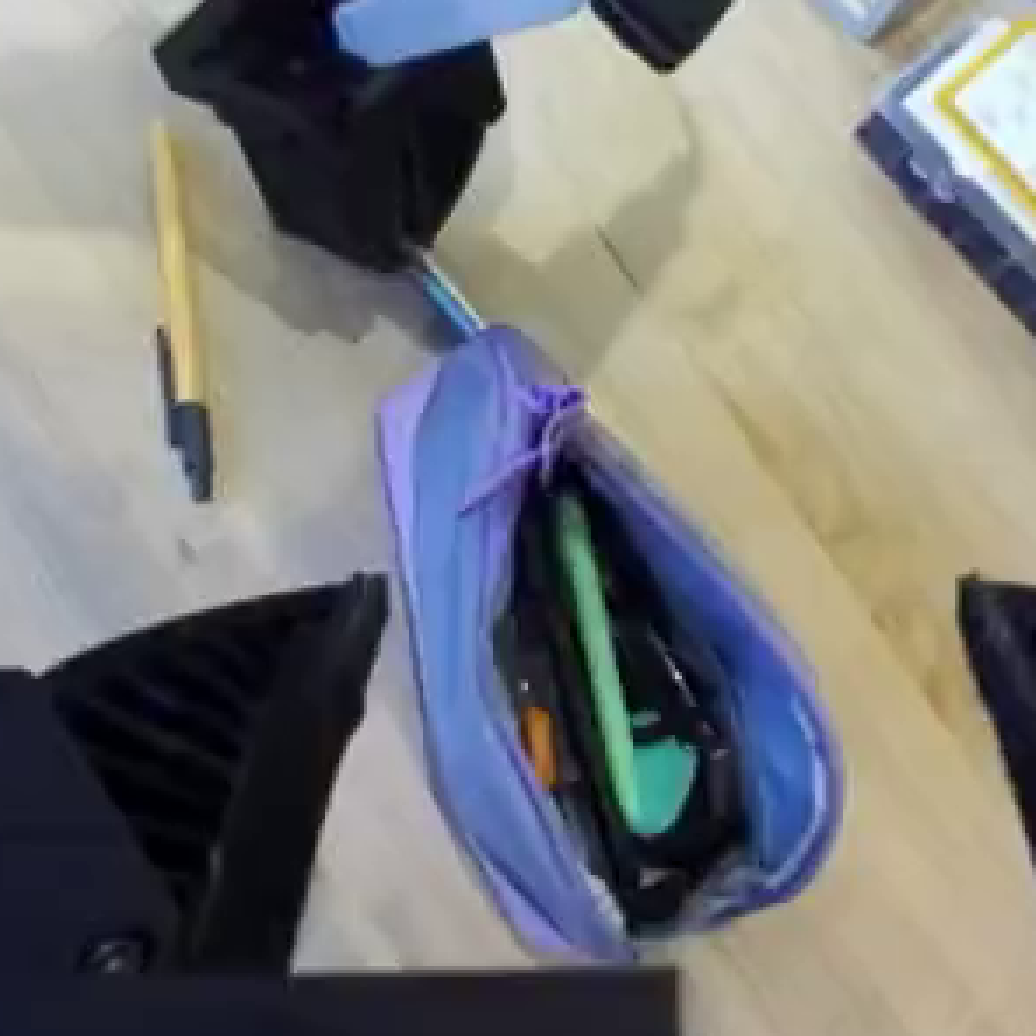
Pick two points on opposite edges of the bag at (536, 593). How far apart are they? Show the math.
Real size ~ 21.5 cm
Endpoints: (412, 386), (731, 918)
Size in pixels = sqrt((731 - 412)**2 + (918 - 386)**2) = 620 px
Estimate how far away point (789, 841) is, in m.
0.40
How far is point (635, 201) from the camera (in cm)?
55.0
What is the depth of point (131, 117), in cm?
47.8
